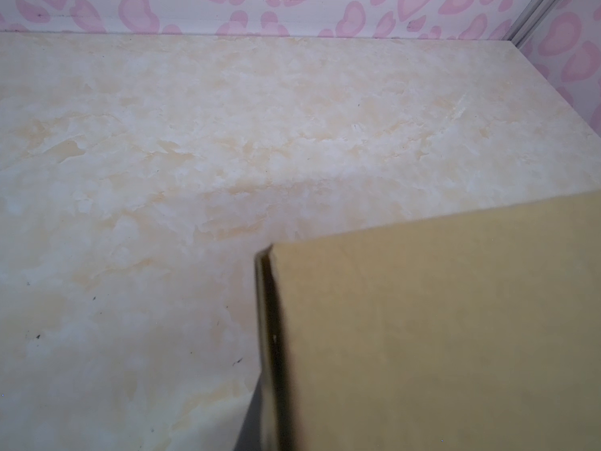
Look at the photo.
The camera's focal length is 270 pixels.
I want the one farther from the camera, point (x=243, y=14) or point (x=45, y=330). point (x=243, y=14)
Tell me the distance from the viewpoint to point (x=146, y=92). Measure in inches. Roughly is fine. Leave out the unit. 14
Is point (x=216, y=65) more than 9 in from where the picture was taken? yes
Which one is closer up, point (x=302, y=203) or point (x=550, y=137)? point (x=302, y=203)
